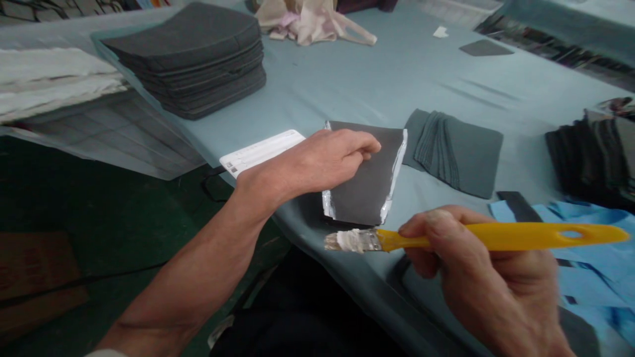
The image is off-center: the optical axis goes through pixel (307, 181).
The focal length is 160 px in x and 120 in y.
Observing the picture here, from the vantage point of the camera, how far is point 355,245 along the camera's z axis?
0.479 feet

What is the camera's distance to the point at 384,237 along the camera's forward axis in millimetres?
132

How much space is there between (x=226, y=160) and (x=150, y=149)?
0.820 meters

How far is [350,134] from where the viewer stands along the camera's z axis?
148mm

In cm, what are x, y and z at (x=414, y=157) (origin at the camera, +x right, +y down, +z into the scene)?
(21.0, -6.2, 31.0)

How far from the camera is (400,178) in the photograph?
281 millimetres

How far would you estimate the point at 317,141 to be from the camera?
0.458 ft

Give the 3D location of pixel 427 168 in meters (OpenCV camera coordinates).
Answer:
(0.224, -0.031, 0.294)

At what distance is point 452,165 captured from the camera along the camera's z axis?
29.4 cm

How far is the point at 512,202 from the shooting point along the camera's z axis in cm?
28.1

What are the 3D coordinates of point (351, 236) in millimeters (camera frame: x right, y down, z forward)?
(42, 71, 150)

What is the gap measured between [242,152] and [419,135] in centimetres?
36.7

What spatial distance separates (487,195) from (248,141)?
1.500ft

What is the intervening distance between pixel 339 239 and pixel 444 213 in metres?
0.093

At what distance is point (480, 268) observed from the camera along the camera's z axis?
85 mm

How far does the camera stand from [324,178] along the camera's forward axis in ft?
0.428

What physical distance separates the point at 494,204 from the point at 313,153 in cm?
36.1
